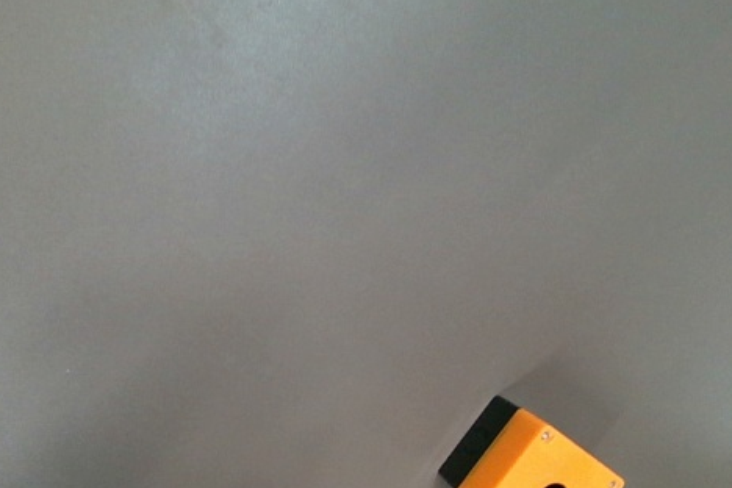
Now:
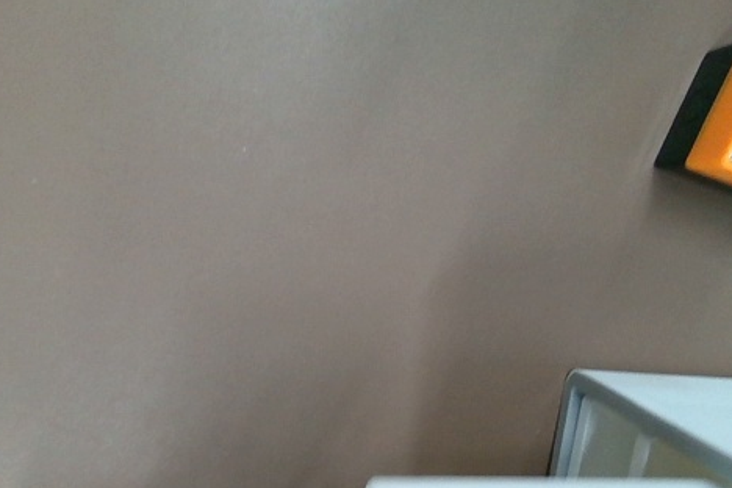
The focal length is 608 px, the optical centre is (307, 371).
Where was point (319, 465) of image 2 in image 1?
out of view
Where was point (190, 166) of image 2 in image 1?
[3, 372]
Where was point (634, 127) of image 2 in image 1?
[427, 439]
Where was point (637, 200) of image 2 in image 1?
out of view
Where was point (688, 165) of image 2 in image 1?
out of view
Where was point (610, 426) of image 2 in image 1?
out of view
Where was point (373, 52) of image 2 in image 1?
[213, 320]
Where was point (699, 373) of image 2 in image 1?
out of view
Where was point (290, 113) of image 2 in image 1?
[120, 351]
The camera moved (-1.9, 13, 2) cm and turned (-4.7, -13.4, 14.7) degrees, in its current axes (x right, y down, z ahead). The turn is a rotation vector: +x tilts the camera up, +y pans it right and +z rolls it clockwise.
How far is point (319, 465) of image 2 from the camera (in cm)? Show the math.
Same point in image 1: out of view, so can't triangulate
Depth ≈ 43.4 cm
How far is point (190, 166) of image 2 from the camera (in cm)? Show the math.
Same point in image 1: (3, 372)
Lens distortion: small
With the camera's turn undone = (3, 372) rotated by (4.7, 13.4, -14.7) degrees = (167, 378)
Parallax in y = 378 − 166 = 212 px
Pixels from centre = 378 − 371 = 7 px
Depth = (focal length × move down − pixels from centre × move ahead) / parallax = (608 × 13 − 7 × 2) / 212 = (7904 − 14) / 212 = 7890 / 212 = 37.2 cm
